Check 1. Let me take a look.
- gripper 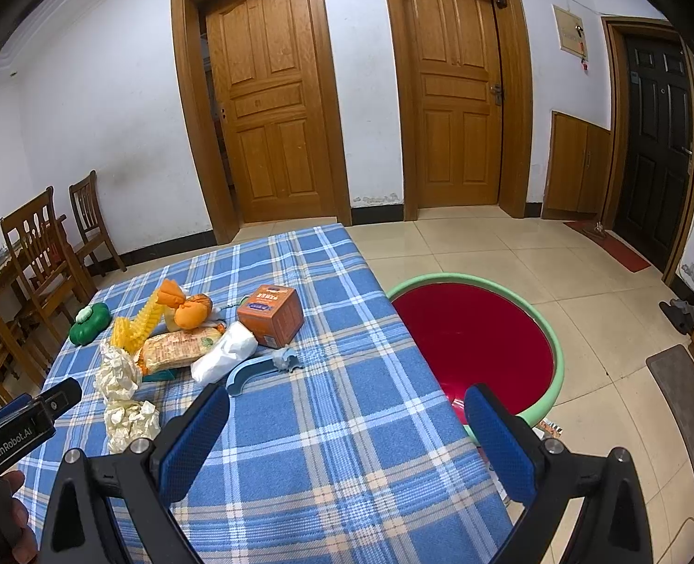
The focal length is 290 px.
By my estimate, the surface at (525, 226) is 1.76 m from the camera.
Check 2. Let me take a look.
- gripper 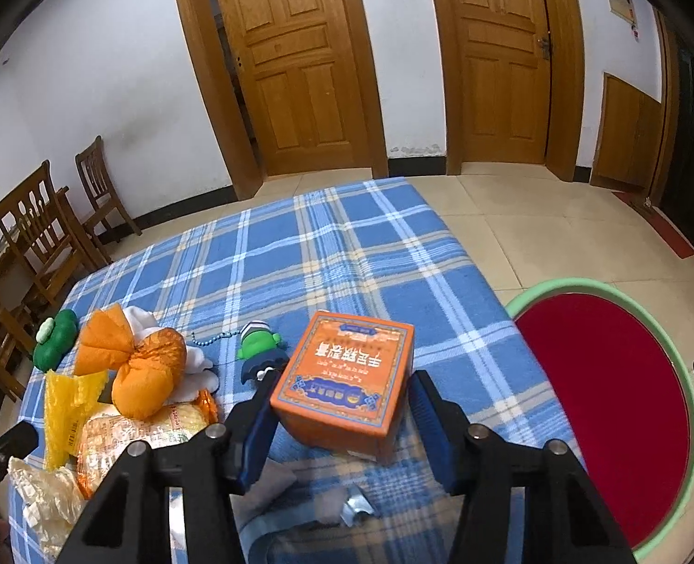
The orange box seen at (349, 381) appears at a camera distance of 0.10 m.
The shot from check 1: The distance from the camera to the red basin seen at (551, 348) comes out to 0.26 m.
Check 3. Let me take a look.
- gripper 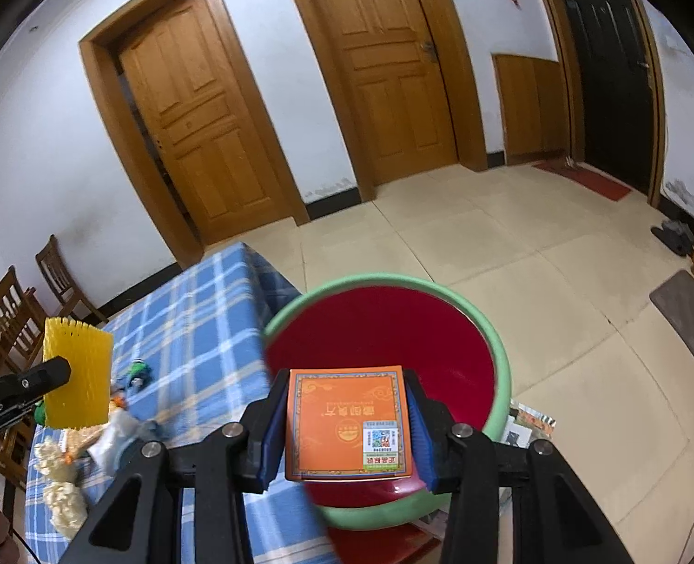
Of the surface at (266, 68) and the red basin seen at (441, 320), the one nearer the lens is the red basin seen at (441, 320).
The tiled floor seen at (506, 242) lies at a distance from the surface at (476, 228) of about 0.19 m.
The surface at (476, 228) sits 1.27 m from the camera.
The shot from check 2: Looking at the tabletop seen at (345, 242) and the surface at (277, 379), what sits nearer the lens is the surface at (277, 379).
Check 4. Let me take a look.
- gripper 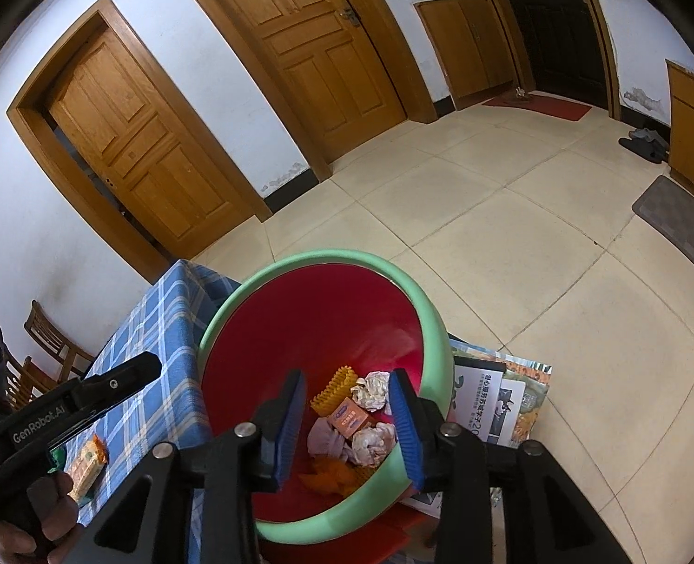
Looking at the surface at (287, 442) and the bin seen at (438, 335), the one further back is the bin seen at (438, 335).
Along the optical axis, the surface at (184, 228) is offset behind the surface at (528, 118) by 0.54 m.
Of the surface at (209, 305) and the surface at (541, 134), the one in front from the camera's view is the surface at (209, 305).
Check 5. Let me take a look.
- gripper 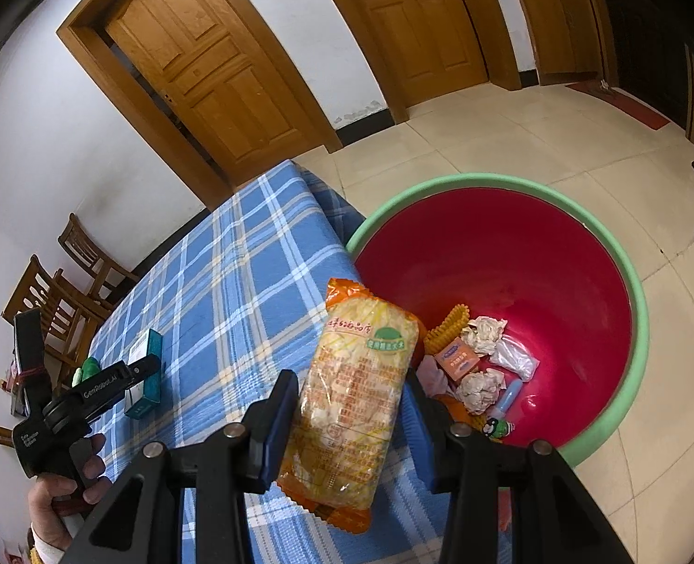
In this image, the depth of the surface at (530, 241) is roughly 0.23 m.
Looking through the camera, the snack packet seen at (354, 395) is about 0.10 m away.
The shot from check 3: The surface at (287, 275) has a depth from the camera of 1.41 m.
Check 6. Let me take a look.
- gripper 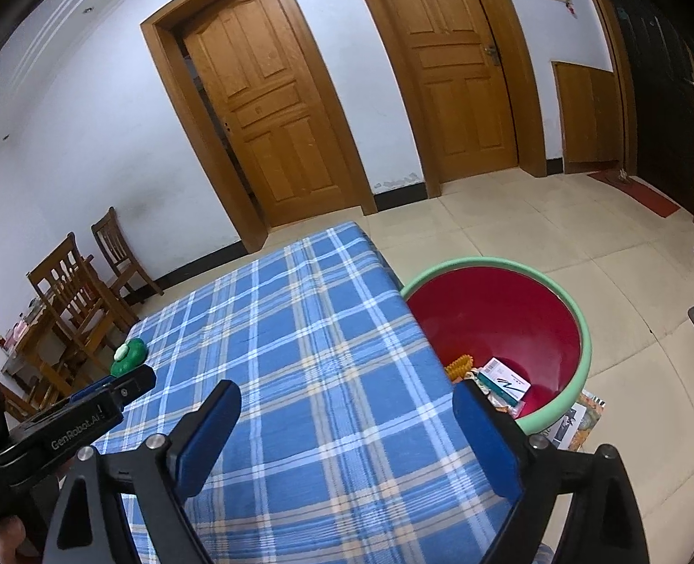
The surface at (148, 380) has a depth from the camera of 0.15 m.
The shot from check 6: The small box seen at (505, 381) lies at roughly 0.40 m from the camera.
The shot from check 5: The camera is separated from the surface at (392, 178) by 1.22 m.
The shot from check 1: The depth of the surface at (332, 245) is 0.45 m.
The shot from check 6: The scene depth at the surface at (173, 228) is 1.89 m.
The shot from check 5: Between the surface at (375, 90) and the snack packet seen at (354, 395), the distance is 1.73 m.
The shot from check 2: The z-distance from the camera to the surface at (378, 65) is 1.17 m.
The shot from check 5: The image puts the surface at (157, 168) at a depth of 1.45 m.
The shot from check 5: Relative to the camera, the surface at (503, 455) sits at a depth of 0.06 m.
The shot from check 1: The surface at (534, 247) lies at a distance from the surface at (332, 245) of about 1.59 m.
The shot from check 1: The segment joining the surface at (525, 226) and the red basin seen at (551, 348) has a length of 1.89 m.
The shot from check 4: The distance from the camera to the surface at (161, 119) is 1.30 m.
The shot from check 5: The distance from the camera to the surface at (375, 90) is 1.38 m.
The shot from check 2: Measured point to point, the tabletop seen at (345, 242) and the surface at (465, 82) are 1.77 m apart.
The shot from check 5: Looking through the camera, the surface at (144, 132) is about 1.24 m away.
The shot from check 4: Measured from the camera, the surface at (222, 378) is 0.27 m away.
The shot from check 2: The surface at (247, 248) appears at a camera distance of 0.27 m.
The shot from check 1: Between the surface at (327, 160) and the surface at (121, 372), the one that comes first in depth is the surface at (121, 372).
